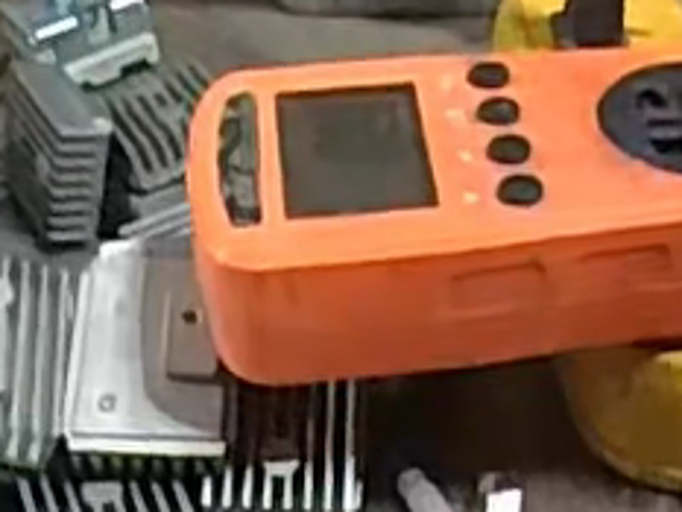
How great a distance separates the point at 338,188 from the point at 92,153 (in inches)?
4.78

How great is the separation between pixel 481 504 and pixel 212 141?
0.092 meters

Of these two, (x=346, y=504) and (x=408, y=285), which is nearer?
(x=408, y=285)

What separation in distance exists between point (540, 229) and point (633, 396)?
0.049m

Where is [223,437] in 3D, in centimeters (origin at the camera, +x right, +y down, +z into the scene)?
(-2.3, 3.6, 32.6)

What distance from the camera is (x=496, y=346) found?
308mm

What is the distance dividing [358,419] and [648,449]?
2.42 inches

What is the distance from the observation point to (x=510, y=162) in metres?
0.312

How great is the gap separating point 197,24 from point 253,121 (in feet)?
0.672

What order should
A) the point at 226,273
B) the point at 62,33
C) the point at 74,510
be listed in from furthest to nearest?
the point at 62,33, the point at 74,510, the point at 226,273

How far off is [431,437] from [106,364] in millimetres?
74

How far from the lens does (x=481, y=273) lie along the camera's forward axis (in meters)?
0.300

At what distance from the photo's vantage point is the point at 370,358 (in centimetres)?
30.5

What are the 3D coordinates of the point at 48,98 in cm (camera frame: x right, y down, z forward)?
(-7.3, -3.9, 42.5)

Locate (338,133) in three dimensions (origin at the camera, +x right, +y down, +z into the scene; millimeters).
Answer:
(0, -24, 326)

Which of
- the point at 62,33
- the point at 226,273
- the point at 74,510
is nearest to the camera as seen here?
the point at 226,273

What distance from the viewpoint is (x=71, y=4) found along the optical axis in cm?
49.1

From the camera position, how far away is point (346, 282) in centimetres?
29.8

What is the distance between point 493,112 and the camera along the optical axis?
1.068 ft

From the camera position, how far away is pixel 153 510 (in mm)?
326

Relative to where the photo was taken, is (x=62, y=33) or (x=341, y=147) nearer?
(x=341, y=147)

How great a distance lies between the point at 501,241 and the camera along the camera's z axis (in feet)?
0.978

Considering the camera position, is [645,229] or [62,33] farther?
[62,33]
